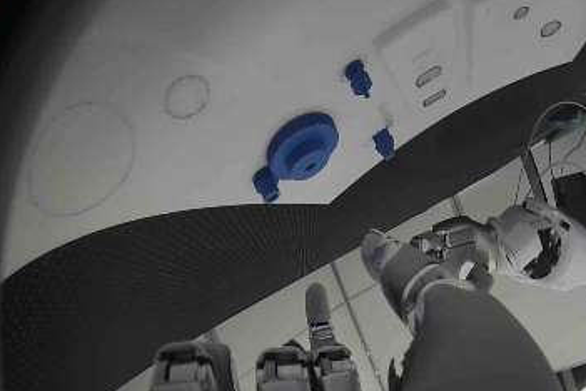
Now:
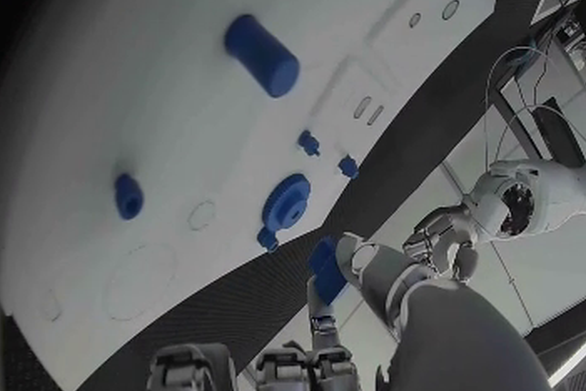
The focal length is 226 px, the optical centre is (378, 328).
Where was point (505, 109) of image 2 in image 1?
[530, 166]
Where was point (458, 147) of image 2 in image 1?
[472, 187]
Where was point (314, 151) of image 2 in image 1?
[363, 91]
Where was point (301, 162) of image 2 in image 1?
[338, 101]
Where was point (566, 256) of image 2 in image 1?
[553, 327]
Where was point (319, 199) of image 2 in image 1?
[340, 165]
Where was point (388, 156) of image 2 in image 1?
[419, 159]
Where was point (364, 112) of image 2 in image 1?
[427, 85]
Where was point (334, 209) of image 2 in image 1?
[350, 189]
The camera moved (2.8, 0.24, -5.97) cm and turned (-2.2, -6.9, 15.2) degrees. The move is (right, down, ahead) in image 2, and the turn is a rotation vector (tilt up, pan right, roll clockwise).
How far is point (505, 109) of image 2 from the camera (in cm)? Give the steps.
Match in image 1: (530, 166)
Lens distortion: too large to triangulate
Estimated depth ≈ 62.1 cm
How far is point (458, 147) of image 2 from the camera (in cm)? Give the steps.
Match in image 1: (472, 187)
Lens distortion: too large to triangulate
Estimated depth ≈ 118.9 cm
